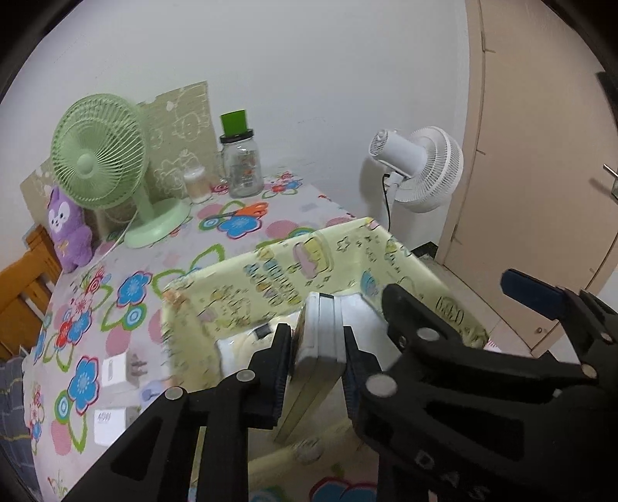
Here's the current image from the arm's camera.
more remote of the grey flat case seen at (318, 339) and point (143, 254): point (143, 254)
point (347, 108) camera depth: 58 cm
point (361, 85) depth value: 54 cm
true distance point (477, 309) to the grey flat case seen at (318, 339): 133 cm
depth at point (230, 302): 20 cm
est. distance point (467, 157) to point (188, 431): 126 cm
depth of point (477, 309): 105 cm
